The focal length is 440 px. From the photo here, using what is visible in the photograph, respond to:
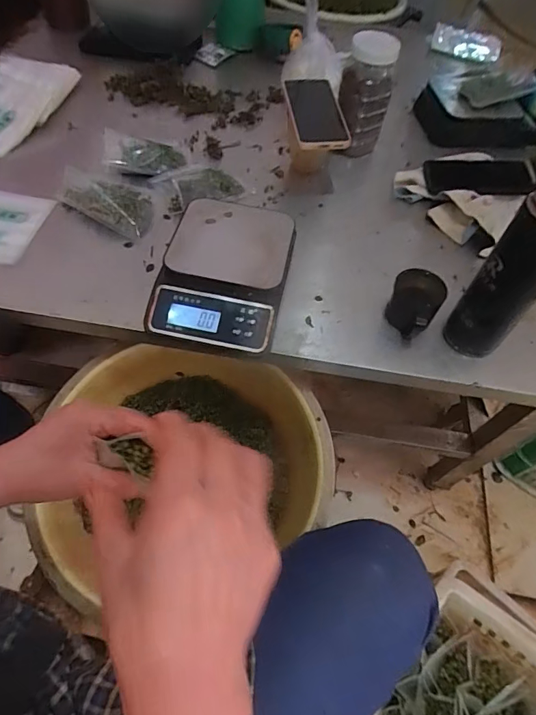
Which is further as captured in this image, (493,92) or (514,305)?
(493,92)

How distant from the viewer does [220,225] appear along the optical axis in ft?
1.886

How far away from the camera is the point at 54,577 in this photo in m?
0.489

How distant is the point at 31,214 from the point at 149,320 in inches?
10.82

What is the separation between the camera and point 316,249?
0.674 metres

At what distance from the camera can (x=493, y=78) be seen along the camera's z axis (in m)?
0.855

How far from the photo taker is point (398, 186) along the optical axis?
0.734m

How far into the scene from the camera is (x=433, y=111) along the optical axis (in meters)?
0.871

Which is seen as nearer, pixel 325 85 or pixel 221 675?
pixel 221 675

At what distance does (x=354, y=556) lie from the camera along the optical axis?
16.44 inches

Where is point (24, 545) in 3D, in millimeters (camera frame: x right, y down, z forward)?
(-460, 355, 831)

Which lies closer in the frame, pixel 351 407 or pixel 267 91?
pixel 267 91

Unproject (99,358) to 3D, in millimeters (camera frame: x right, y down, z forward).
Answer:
(-232, 1, 603)

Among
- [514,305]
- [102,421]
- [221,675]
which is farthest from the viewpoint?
[514,305]

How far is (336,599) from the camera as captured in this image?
15.46 inches

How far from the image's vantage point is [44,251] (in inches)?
23.57

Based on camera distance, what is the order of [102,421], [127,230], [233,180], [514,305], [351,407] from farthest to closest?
[351,407], [233,180], [127,230], [514,305], [102,421]

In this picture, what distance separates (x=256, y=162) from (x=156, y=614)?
0.716 m

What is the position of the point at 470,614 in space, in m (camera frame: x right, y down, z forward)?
(0.256, 0.325, 0.553)

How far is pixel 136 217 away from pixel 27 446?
0.417m

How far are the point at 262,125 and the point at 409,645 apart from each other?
0.829m

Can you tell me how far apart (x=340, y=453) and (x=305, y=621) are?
56.8 centimetres

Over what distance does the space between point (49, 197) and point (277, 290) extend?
1.275 feet
